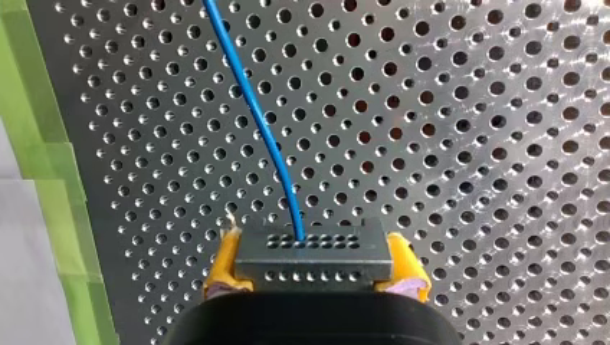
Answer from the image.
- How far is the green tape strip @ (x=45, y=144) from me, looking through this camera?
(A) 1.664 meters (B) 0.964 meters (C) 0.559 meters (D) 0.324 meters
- (D)
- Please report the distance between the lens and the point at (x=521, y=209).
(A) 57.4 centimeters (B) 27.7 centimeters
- (B)
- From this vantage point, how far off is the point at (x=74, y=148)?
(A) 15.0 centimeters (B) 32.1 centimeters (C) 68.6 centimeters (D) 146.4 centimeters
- (B)
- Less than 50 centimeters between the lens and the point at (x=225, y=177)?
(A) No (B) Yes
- (B)
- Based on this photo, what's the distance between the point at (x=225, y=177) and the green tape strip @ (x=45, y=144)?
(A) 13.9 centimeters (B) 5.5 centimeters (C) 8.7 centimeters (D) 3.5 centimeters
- (A)
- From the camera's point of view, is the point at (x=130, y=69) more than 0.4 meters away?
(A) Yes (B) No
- (B)
